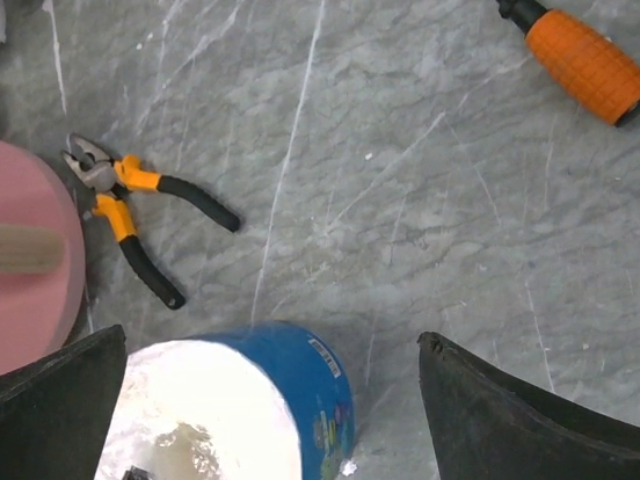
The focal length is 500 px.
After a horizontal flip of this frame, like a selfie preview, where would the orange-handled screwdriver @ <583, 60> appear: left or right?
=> left
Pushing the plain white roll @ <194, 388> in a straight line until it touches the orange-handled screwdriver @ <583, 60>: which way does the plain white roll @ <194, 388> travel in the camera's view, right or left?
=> right
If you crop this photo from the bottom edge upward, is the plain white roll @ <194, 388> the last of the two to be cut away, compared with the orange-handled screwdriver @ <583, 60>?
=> no
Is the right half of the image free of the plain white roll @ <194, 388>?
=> yes
